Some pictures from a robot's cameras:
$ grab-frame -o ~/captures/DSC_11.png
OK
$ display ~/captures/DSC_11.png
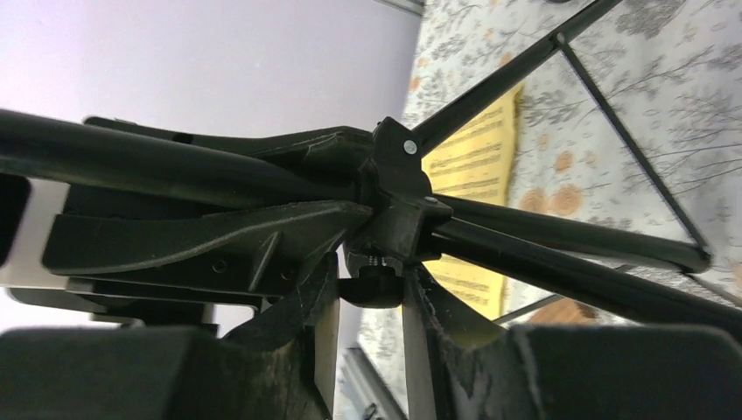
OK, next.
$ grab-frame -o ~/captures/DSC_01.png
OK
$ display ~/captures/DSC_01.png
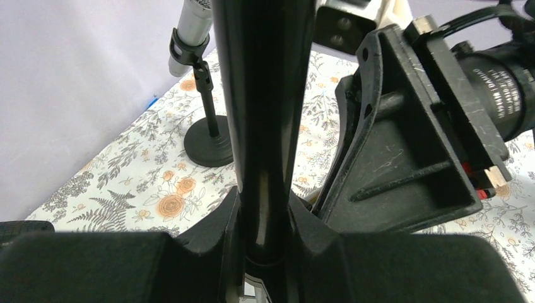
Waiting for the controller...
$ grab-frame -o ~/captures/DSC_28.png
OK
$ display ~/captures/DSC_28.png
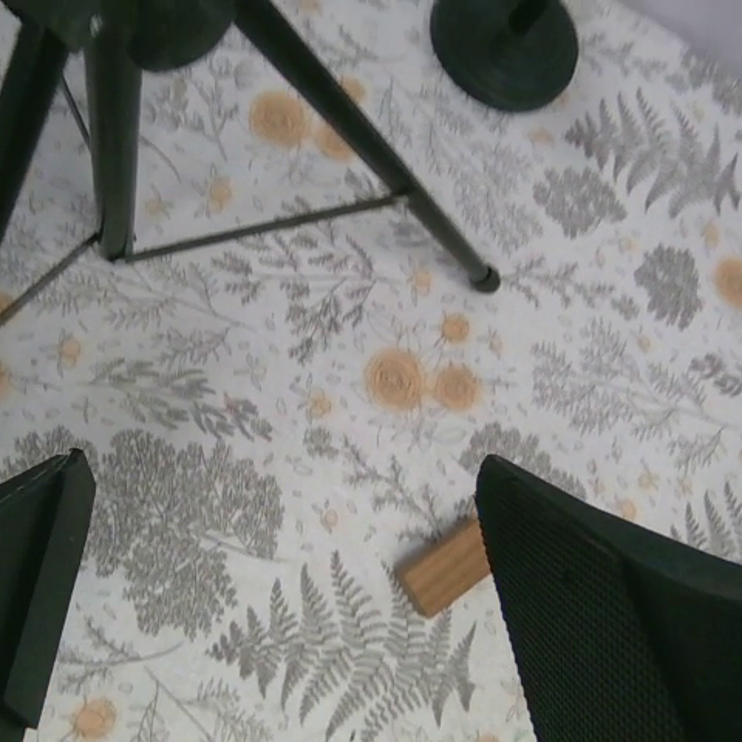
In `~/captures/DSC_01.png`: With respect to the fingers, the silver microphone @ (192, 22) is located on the left.
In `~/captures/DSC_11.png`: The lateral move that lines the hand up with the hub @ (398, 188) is 10 millimeters to the right.
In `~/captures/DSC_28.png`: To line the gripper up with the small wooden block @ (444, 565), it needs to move 91 millimeters to the right.
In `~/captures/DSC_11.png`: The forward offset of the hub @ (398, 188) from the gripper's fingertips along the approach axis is 21 millimeters.
